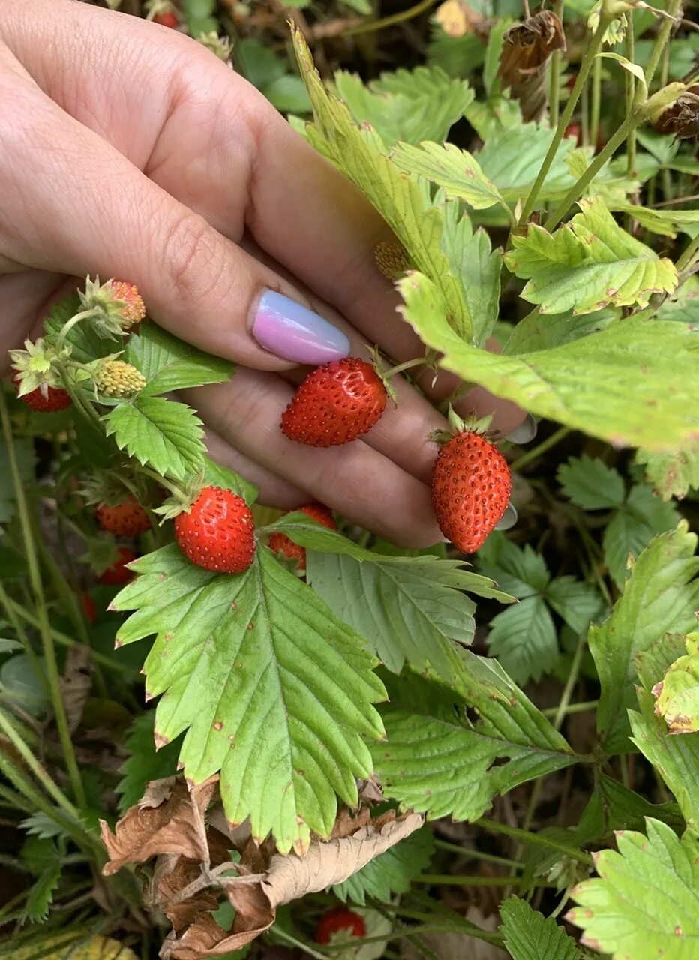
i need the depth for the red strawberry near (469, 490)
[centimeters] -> around 19.2 cm
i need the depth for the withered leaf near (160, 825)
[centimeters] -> around 19.1 cm
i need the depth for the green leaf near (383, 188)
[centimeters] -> around 17.6 cm
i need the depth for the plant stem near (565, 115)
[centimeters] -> around 17.2 cm
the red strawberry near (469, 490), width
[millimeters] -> around 14 mm
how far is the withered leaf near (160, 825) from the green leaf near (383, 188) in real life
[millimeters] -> around 114 mm
